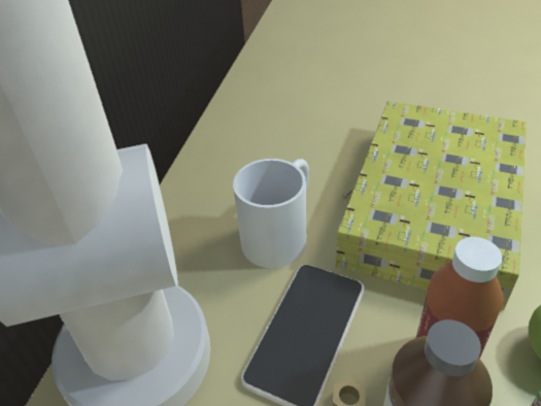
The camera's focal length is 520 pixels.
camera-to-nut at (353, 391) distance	17.4 inches.
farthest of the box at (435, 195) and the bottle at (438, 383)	The box.
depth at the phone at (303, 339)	18.8 inches.
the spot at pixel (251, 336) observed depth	19.3 inches.
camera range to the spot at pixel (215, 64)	46.5 inches.
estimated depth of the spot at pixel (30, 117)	9.8 inches.
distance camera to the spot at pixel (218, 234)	23.0 inches.
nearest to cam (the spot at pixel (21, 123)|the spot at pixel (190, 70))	The spot at pixel (21, 123).
